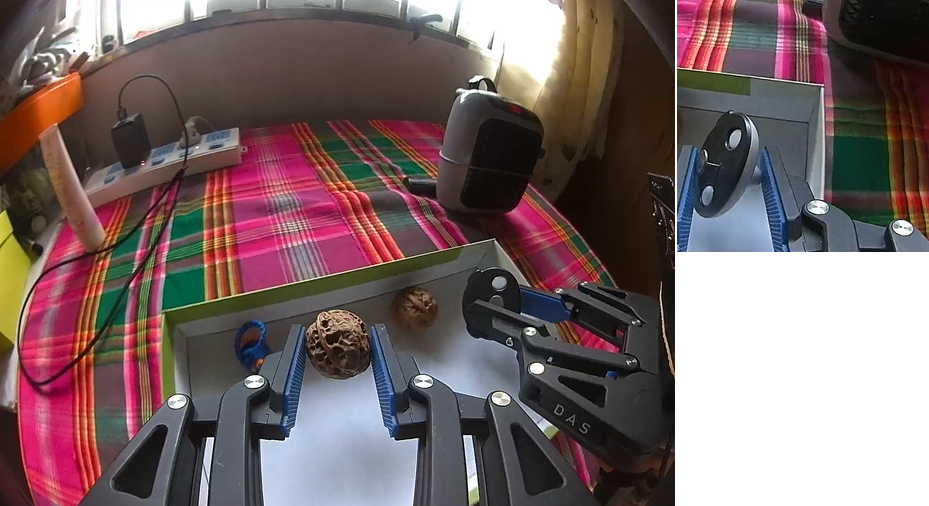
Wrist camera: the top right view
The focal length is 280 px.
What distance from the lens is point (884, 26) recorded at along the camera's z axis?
17.8 centimetres

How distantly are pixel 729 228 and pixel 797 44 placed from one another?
0.140 m

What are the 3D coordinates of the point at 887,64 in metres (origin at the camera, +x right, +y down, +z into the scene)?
(0.067, -0.044, 0.210)

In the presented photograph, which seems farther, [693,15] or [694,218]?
[693,15]

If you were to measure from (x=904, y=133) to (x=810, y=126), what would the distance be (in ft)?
0.220

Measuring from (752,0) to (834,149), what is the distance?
0.151 meters

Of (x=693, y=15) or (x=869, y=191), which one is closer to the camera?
(x=869, y=191)

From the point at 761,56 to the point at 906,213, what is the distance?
0.144 m

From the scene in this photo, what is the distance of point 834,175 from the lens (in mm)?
159

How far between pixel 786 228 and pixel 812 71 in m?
0.136

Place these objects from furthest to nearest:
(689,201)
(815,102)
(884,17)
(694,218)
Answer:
(884,17)
(815,102)
(694,218)
(689,201)

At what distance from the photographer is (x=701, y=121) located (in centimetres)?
15.9

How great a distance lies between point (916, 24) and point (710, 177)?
6.17 inches

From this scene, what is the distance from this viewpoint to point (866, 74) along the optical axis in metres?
0.202

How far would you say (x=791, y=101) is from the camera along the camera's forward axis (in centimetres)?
15.3

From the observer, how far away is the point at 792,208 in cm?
8.5

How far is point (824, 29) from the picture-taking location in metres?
0.220

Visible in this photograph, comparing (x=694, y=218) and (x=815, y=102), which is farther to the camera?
(x=815, y=102)

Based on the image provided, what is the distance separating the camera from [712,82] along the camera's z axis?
142 mm

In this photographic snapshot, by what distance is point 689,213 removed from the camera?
0.288 ft

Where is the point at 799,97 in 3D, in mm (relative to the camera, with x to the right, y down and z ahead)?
(-2, -15, 150)

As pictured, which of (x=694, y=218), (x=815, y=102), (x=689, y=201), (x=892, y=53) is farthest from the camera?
(x=892, y=53)

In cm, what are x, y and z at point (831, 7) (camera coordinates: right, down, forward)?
(2.3, -7.9, 18.3)
